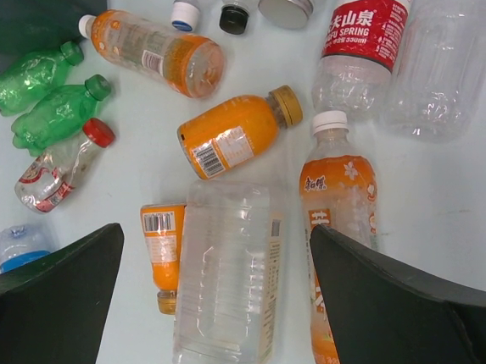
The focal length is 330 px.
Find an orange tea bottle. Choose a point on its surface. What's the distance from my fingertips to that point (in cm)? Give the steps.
Where the fingertips would meet: pixel (215, 231), depth ≈ 14.9 cm
Orange tea bottle: pixel (179, 58), depth ≈ 34.0 cm
Ahead = object depth − fingertip depth = 34.0 − 14.9 = 19.1 cm
Right of the fingertips ≈ -3.9 cm
Down from the fingertips ≈ -15.7 cm
Straight-line distance = √(ahead² + right² + down²) = √(19.1² + (-3.9)² + (-15.7)²) = 25.0 cm
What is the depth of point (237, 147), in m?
0.31
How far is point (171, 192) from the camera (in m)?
0.40
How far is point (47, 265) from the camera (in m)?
0.10
